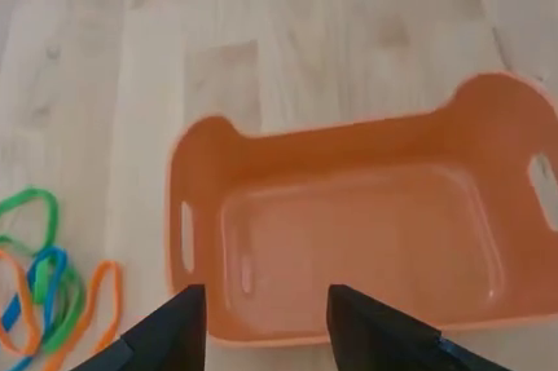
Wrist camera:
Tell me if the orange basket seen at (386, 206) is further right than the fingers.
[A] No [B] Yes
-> [B] Yes
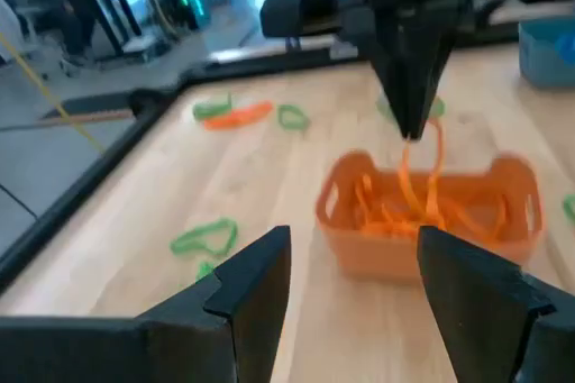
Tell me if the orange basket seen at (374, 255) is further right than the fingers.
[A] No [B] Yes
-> [B] Yes
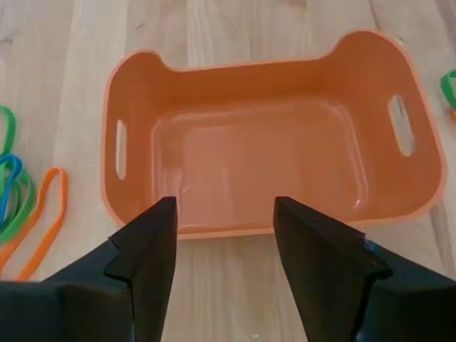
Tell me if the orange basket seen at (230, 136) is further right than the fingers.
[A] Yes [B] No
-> [A] Yes
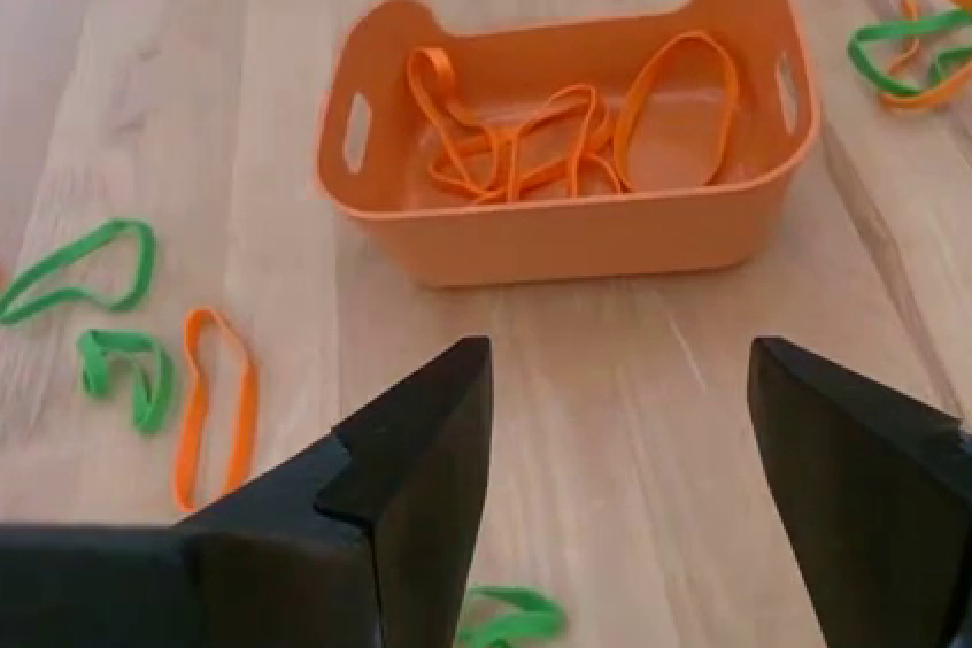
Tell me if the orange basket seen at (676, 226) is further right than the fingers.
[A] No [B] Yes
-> [B] Yes
